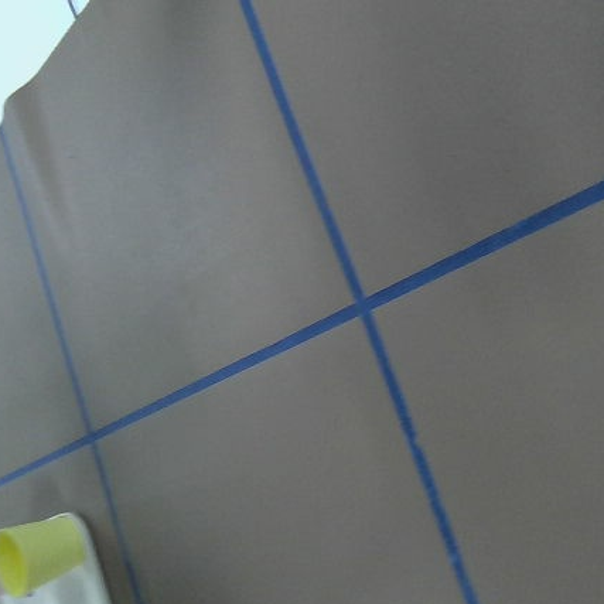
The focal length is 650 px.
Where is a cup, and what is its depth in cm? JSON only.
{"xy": [36, 552], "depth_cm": 69.9}
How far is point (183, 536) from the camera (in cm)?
63.8
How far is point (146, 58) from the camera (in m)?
0.60
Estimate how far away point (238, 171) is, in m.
0.54
